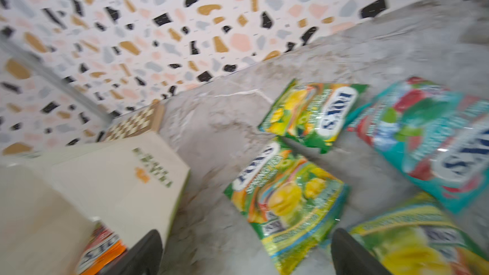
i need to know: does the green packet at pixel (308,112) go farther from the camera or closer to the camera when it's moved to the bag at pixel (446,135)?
Closer
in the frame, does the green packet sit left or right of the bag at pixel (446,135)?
Left
